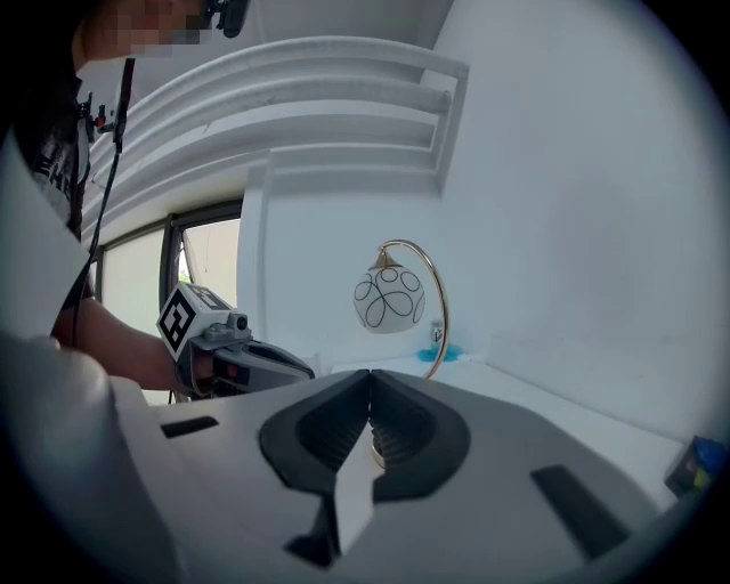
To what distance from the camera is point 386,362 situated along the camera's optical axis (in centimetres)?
74.5

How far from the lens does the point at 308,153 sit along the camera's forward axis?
2.550 feet

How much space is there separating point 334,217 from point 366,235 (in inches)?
6.97

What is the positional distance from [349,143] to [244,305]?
1009 mm

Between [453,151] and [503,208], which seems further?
[453,151]

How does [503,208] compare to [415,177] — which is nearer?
[503,208]

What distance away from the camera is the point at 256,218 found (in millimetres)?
692

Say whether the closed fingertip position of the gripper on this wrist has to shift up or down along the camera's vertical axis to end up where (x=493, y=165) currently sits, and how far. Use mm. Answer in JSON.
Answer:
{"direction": "up", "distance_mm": 494}

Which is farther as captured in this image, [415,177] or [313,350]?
[415,177]

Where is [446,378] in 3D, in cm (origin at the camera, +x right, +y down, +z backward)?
(28.2, 31.6, -54.4)

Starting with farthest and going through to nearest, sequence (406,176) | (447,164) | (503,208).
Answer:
(406,176)
(447,164)
(503,208)

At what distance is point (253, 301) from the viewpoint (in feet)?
2.211

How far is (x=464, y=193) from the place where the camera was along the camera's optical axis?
2.118 ft

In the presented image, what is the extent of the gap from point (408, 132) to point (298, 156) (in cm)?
65.1

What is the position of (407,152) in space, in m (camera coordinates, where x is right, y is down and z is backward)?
(0.235, -0.801, -0.837)

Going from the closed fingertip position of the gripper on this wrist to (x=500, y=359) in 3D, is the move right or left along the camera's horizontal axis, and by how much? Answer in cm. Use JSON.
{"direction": "right", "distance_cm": 49.0}

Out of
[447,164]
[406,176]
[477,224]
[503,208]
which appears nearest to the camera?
[503,208]

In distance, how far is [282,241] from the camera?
748 mm

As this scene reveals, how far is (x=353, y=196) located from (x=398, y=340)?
0.731m

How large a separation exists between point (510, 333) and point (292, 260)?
0.915 metres

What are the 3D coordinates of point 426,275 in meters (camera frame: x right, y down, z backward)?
(0.282, -0.067, -0.802)

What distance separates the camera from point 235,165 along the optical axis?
0.688 metres

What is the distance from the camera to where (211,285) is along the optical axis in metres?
0.921

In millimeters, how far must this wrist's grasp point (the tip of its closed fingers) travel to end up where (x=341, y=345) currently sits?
689

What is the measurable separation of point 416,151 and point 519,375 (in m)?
1.200

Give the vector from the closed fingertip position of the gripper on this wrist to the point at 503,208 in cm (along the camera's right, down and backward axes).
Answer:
(46.5, -32.7, -35.3)

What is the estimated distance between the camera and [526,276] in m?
0.408
